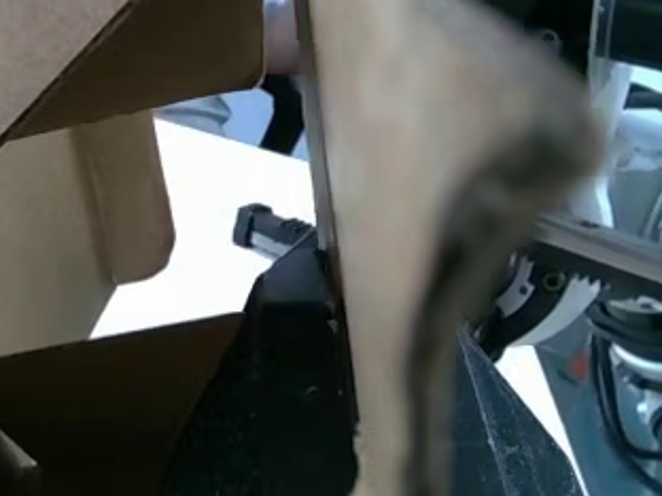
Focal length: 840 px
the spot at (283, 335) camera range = 7.0 cm
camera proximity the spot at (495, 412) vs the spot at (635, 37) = The spot at (495, 412)
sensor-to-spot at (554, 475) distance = 6.7 cm
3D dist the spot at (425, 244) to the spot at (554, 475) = 2.1 cm
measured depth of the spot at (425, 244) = 6.2 cm
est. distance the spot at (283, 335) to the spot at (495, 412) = 1.8 cm
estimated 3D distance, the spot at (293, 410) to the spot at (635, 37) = 13.6 cm
